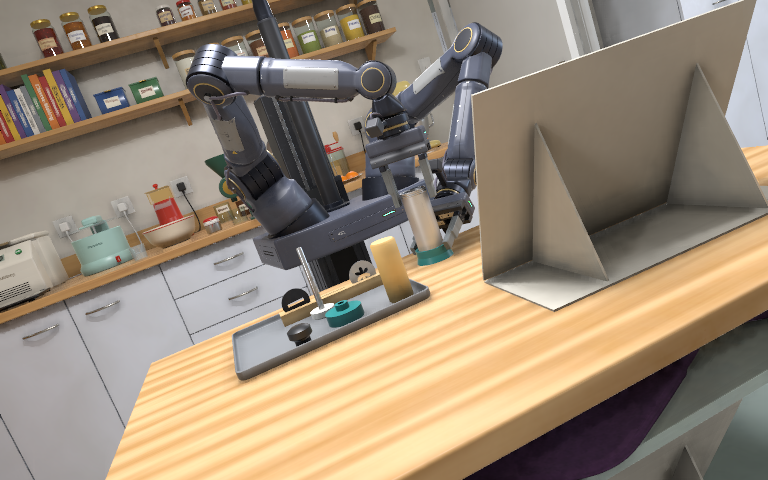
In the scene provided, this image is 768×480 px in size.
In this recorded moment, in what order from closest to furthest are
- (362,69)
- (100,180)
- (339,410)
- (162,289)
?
(339,410) → (362,69) → (162,289) → (100,180)

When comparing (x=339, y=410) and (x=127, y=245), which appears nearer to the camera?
(x=339, y=410)

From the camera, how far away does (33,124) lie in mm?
2244

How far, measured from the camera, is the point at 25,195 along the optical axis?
2.41m

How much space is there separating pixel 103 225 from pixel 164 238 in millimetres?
385

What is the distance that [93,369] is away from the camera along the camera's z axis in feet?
6.64

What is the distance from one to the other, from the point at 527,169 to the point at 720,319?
0.960 feet

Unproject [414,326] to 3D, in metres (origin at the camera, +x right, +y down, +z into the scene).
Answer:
(0.042, 0.118, 0.729)

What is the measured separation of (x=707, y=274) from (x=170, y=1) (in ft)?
8.68

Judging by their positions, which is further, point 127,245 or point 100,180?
point 100,180

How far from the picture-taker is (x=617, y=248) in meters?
0.74

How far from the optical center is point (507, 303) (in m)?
0.69

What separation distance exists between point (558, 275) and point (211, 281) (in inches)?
66.31

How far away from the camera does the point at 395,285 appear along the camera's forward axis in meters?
0.83

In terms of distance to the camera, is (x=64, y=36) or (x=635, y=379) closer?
(x=635, y=379)

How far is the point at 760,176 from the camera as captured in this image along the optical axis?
0.84 meters

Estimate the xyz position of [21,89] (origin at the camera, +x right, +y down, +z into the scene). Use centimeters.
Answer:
(-150.6, -62.5, 222.1)

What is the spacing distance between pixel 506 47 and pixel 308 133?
147.2 centimetres

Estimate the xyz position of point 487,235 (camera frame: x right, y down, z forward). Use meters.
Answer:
(0.145, -0.006, 0.750)

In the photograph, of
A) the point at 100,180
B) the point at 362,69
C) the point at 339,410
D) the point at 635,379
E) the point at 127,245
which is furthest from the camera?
the point at 100,180

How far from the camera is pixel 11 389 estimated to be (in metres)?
1.95

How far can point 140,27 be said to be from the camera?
249.7 cm

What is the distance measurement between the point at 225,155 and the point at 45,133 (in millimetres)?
1499
